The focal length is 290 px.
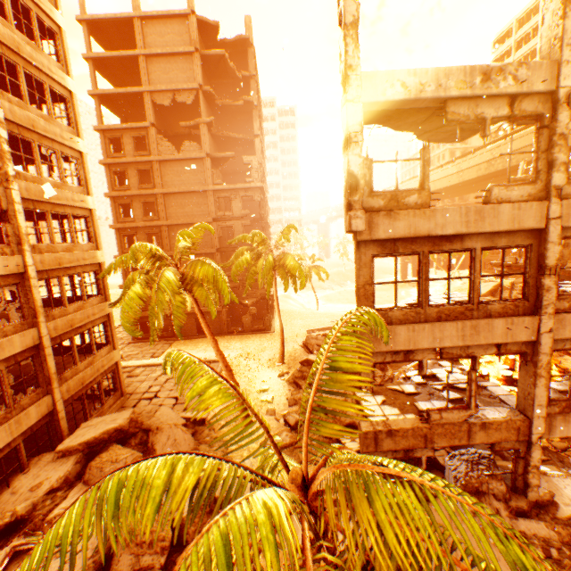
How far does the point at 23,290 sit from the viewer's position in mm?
11531

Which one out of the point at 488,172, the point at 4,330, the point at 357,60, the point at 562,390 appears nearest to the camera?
the point at 357,60

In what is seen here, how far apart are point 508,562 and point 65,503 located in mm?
11510

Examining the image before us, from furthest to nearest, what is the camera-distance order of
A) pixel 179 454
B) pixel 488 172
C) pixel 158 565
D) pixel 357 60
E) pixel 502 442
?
pixel 488 172 → pixel 502 442 → pixel 158 565 → pixel 357 60 → pixel 179 454

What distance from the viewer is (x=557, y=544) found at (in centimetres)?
770

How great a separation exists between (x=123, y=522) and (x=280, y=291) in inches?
2106

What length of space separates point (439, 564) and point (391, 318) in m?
5.58

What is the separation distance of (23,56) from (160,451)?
17.5m

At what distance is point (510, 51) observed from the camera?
163 feet

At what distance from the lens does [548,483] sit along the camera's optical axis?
9.24 m

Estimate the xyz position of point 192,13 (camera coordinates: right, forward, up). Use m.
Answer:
(-8.68, 26.58, 25.29)

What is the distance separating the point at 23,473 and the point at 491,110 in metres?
19.3

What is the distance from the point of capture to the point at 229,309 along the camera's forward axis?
34.5 metres

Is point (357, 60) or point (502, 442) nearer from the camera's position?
point (357, 60)

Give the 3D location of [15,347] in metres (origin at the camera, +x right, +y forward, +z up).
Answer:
(-10.29, 10.88, -2.36)

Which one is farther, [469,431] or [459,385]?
[459,385]

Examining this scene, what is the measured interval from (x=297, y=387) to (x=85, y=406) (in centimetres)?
1150

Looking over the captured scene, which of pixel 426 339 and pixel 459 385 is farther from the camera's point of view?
pixel 459 385

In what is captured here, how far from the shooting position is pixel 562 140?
6.93 m

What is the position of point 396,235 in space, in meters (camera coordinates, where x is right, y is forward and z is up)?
(2.81, 7.23, 1.25)

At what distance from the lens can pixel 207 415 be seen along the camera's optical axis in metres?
15.1

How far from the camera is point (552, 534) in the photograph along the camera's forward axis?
787cm

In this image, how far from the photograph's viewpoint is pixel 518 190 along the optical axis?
722 cm
